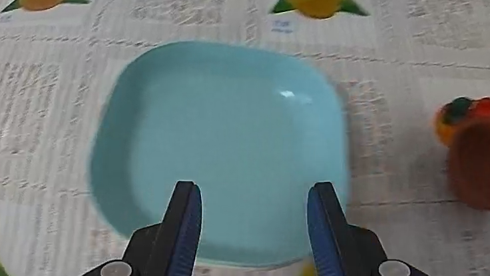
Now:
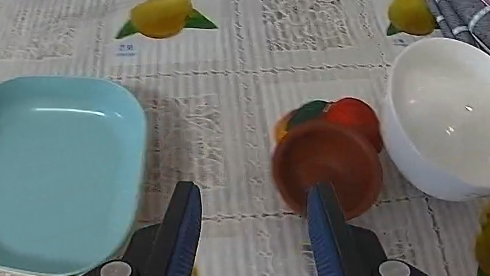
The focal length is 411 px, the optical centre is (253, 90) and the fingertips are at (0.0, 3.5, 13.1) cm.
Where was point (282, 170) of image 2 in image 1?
[459, 161]
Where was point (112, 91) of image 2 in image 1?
[296, 66]
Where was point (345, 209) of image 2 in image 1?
out of view
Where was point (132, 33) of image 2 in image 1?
[287, 10]
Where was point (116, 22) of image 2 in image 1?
out of view
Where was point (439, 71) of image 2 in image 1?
out of view
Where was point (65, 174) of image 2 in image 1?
[241, 152]
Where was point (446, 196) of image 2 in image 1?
out of view
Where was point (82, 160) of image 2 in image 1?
[259, 138]
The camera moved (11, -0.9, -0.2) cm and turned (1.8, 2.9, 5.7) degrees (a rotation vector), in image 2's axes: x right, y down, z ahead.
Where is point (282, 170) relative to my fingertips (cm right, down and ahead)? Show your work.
In image 1: (459, 161)
Lens distortion: too large to triangulate
Depth ~ 25.4 cm
Right of the camera = (x - centre x) * depth / focal length = (282 - 253) * 25.4 / 411 = 1.8 cm
Down from the camera = (y - centre y) * depth / focal length = (170 - 90) * 25.4 / 411 = 4.9 cm
From the fingertips = (right, down, depth) - fingertips = (1.8, 4.9, 25.4) - (0.0, 3.5, 13.1) = (1.8, 1.4, 12.3) cm
Between the fingers? no
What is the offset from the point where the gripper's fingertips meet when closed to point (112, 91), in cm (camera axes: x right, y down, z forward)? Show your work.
In image 1: (296, 66)
Lens distortion: small
With the camera's turn undone = (296, 66) rotated by (-1.8, -2.9, -5.7) degrees = (273, 76)
Parallax in x = 273 - 112 = 161 px
Pixels from centre = 273 - 253 = 20 px
Depth = (focal length * move right - pixels from centre * move ahead) / parallax = (411 * 11 - 20 * (-0.2)) / 161 = (4521 - (-4)) / 161 = 4525 / 161 = 28.1 cm
Right of the camera ~ -10.1 cm
Down from the camera ~ 0.0 cm
From the fingertips = (right, down, depth) - fingertips = (-10.1, 0.0, 28.1) - (0.0, 3.5, 13.1) = (-10.1, -3.5, 15.0) cm
Between the fingers? no
